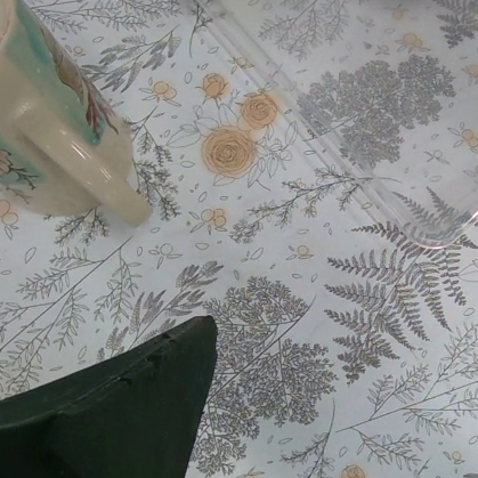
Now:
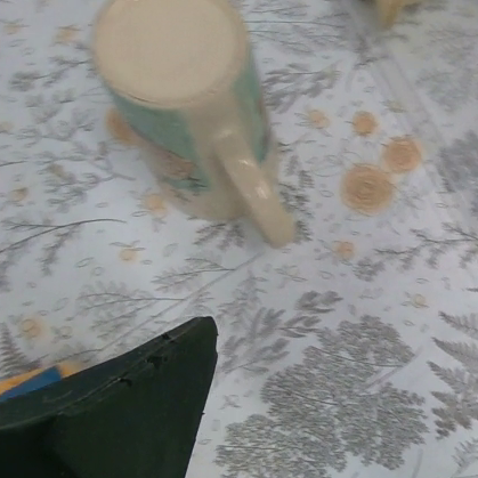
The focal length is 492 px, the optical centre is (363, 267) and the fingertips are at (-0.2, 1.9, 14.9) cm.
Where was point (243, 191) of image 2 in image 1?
[75, 172]
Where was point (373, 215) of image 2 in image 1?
[240, 175]
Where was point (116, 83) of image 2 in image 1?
out of view
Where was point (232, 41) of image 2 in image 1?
out of view
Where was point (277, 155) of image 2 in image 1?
[128, 135]
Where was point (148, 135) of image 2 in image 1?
out of view
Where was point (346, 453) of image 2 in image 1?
[257, 418]
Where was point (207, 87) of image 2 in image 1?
out of view
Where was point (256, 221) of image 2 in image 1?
[108, 205]
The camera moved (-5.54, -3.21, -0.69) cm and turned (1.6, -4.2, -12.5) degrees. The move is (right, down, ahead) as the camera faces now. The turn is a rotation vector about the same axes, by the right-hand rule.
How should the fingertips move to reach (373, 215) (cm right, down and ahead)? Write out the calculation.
Match in image 1: (240, 175)
Lens distortion: small
Corrected for the turn = (240, 175) rotated by (-1.6, 4.2, 12.5) degrees = (299, 170)
Disparity in x = 299 - 373 = -74 px
Pixels from centre = 299 - 363 = -64 px
Depth = (focal length · move right - pixels from centre · move ahead) / disparity = (492 · (-5.54) - (-64) · (-0.69)) / (-74) = (-2725.68 - 44.16) / (-74) = -2769.84 / (-74) = 37.4 cm
Right of the camera = (x - centre x) · depth / focal length = (373 - 363) · 37.4 / 492 = 0.8 cm
Down from the camera = (y - centre y) · depth / focal length = (215 - 267) · 37.4 / 492 = -4.0 cm
From the fingertips = (right, down, depth) - fingertips = (0.8, -4.0, 37.4) - (-0.2, 1.9, 14.9) = (1.0, -5.9, 22.5) cm
Is that point where the fingertips would close? no
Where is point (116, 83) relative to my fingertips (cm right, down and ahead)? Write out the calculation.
Match in image 1: out of view, so can't triangulate
Estimated depth ≈ 22.7 cm
Right of the camera ≈ -11.5 cm
Down from the camera ≈ -8.6 cm
From the fingertips = (right, down, depth) - fingertips = (-11.5, -8.6, 22.7) - (-0.2, 1.9, 14.9) = (-11.3, -10.5, 7.8) cm
Is that point where the fingertips would close? no
